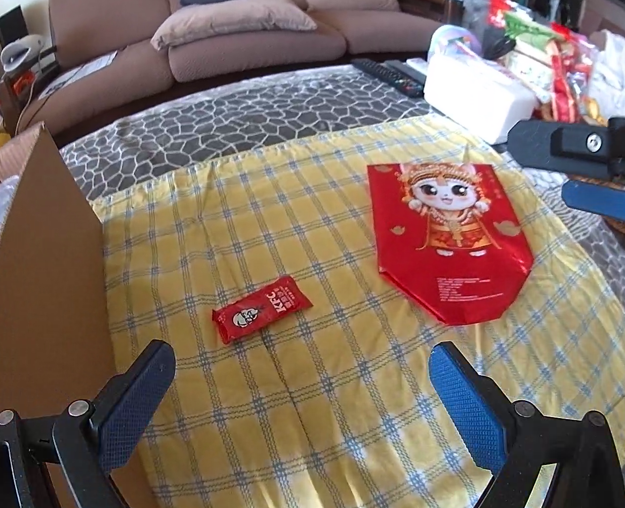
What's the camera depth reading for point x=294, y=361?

8.2 in

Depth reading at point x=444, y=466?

6.2 in

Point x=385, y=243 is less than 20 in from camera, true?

yes

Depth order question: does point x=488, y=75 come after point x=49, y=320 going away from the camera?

yes

